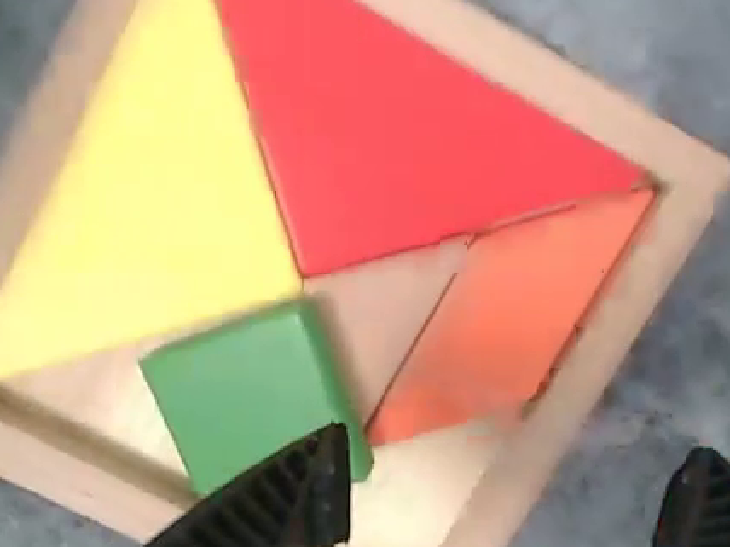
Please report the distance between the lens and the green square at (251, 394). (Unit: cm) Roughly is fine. about 14 centimeters
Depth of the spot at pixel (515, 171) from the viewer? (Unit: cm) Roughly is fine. about 14 centimeters
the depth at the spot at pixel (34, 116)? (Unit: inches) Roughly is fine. about 6 inches
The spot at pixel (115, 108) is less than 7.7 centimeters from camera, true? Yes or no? no
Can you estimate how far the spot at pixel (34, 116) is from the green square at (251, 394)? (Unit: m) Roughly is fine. about 0.06 meters
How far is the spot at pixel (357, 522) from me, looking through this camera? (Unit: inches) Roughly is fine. about 6 inches
